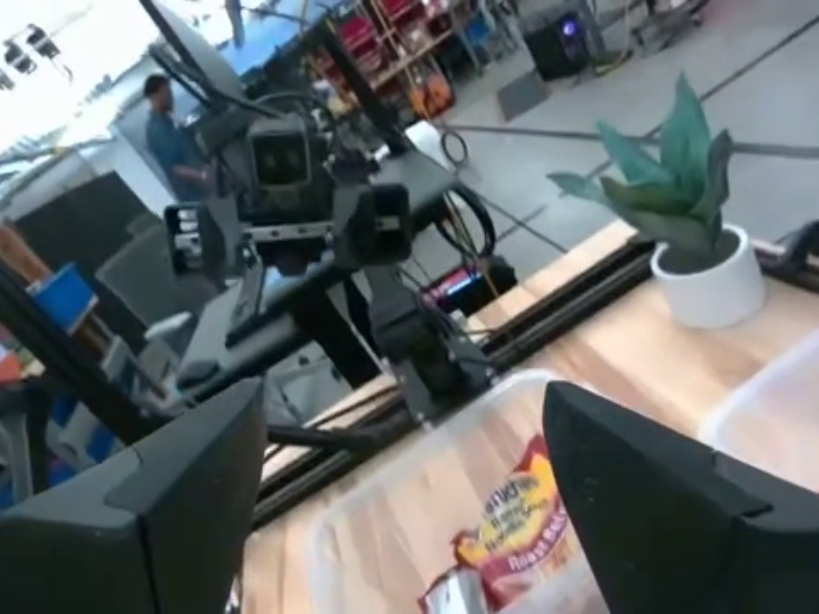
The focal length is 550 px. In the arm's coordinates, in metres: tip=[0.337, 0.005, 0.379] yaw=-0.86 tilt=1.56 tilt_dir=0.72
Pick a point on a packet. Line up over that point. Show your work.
Packet: pixel (521, 546)
Where the gripper would land: below the picture
Error right in the picture ≈ -0.053 m
Error up in the picture ≈ 0.233 m
Picture right, in the arm's axes = (cos(yaw), sin(yaw)) = (cos(-0.86), sin(-0.86)) = (0.652, -0.758)
Picture up, in the arm's axes = (-sin(yaw), cos(yaw)) = (0.758, 0.652)
Move = error right × picture right + error up × picture up = -0.053 × (0.652, -0.758) + 0.233 × (0.758, 0.652) = (0.142, 0.192) m
Target = tip + move = (0.337, 0.005) + (0.142, 0.192) = (0.479, 0.197) m
Distance to move = √(0.142² + 0.192²) = 0.239 m
Lined up before the move (within 0.02 m)? 0.239 ≥ 0.02, so no
